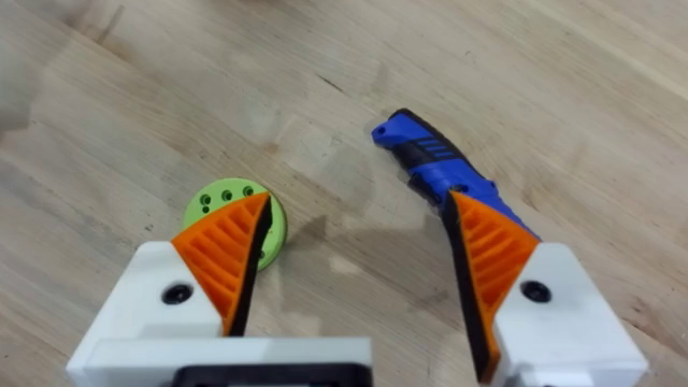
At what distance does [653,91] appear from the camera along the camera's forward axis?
0.384 meters

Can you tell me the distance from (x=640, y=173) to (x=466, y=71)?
0.628 ft

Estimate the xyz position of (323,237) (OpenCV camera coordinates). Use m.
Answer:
(-0.023, 0.045, 0.357)

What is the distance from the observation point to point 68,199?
0.356 meters

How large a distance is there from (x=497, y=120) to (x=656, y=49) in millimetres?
179

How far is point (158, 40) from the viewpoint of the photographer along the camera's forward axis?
1.241ft

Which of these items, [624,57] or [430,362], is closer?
[430,362]

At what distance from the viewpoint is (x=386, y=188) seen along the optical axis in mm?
365

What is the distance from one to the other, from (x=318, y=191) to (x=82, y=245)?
0.710 ft

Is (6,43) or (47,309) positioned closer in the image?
(47,309)

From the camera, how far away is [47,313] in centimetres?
34.2

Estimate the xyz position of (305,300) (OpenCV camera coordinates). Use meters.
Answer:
(-0.038, 0.100, 0.349)

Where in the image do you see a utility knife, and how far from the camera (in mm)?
(441, 170), 331 mm

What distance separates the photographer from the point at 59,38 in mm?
376

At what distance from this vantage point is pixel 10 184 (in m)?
0.357

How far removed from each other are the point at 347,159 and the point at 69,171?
0.256 meters

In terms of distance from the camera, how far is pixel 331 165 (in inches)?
14.43
